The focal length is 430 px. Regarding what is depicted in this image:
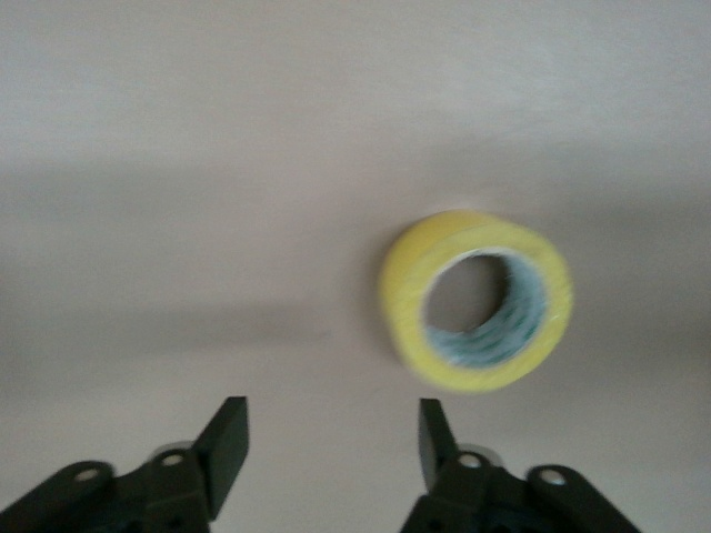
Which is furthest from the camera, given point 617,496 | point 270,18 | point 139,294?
point 617,496

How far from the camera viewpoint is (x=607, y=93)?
0.890ft

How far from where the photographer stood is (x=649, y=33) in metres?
0.263

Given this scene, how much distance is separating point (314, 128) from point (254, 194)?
5.5cm

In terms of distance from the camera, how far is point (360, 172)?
269 millimetres

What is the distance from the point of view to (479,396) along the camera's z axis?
1.082ft

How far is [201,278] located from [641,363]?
338mm

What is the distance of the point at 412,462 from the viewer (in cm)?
34.2

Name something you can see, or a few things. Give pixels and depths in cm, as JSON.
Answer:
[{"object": "tape", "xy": [478, 300], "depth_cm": 30.3}]

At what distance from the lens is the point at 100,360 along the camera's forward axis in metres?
0.289

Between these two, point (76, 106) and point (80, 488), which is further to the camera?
point (76, 106)

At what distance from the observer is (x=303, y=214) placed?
0.897ft

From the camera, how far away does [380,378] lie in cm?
31.5

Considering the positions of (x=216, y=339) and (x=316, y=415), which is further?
(x=316, y=415)

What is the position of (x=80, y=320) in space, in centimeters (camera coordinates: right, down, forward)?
(-18.2, 3.2, 27.9)

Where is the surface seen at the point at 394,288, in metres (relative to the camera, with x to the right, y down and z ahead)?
(0.021, 0.010, 0.253)

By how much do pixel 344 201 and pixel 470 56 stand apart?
0.115 m

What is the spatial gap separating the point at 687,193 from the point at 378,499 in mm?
326
